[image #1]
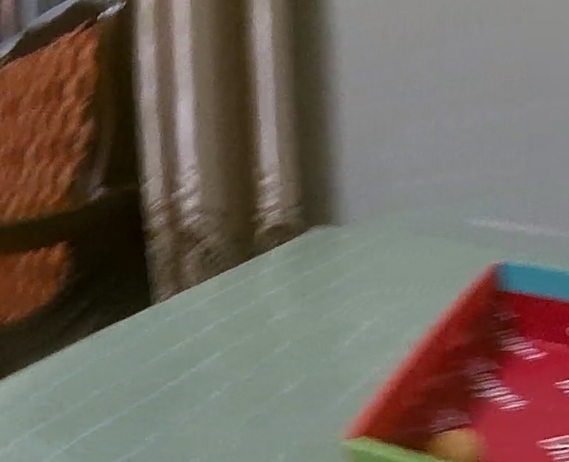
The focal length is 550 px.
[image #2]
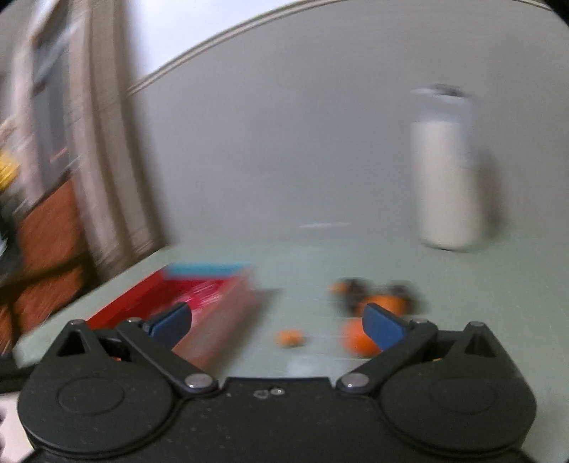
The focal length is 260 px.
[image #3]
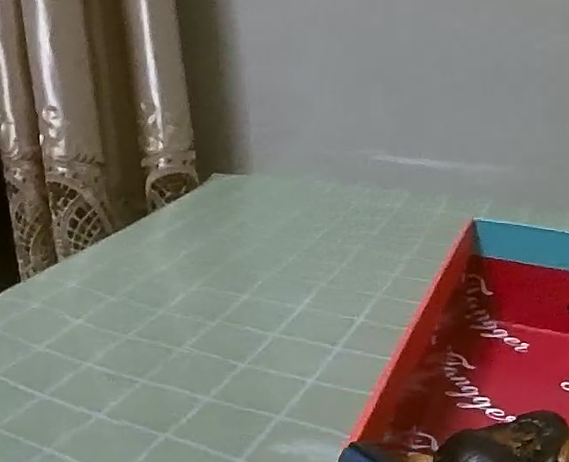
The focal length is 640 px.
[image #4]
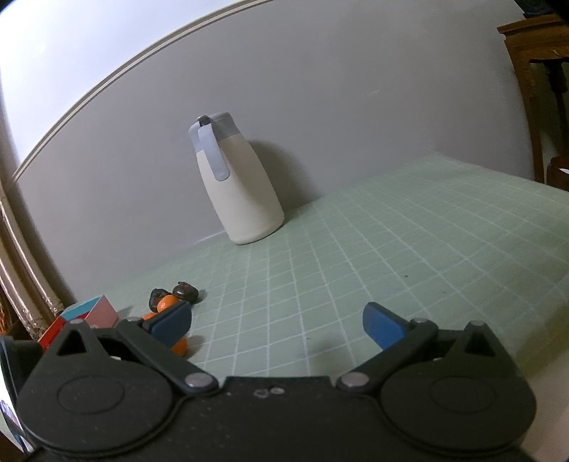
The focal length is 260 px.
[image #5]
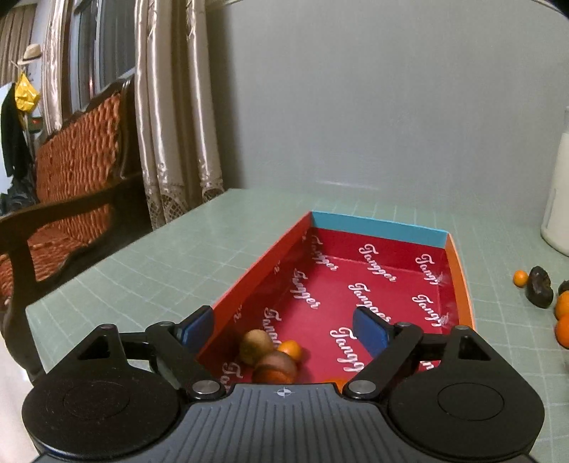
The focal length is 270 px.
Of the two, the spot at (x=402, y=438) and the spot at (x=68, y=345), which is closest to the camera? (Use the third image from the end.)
The spot at (x=402, y=438)
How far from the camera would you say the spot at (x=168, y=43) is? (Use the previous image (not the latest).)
485 mm
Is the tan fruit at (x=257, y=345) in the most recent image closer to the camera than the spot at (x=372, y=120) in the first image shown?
Yes
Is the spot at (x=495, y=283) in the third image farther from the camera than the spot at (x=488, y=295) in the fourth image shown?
Yes
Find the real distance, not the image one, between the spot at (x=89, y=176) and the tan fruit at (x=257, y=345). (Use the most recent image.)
914 mm
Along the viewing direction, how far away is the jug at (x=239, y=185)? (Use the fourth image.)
482 mm
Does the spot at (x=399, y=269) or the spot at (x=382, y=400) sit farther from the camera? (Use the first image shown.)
The spot at (x=399, y=269)
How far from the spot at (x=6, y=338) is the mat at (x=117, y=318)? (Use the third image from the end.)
66 mm
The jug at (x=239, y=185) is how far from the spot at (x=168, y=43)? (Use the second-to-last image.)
443 mm
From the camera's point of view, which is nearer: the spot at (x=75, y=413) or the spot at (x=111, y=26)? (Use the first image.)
The spot at (x=75, y=413)
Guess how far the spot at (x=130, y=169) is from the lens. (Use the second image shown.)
709 mm
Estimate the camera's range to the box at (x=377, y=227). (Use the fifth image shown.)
283 mm
